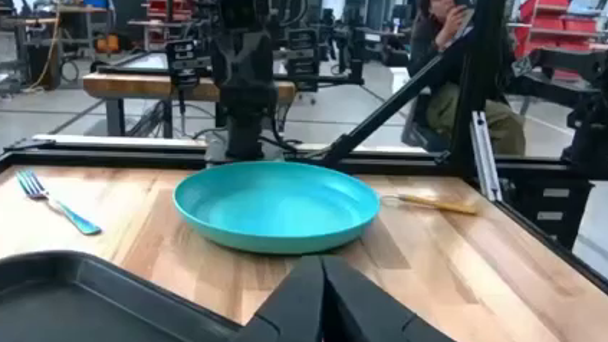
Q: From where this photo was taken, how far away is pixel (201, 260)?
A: 0.478 meters
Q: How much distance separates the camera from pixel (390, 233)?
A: 0.574 meters
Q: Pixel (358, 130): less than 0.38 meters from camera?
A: no
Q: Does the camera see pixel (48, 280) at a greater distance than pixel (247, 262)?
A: no
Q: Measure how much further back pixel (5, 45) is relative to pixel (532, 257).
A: 4.867 meters
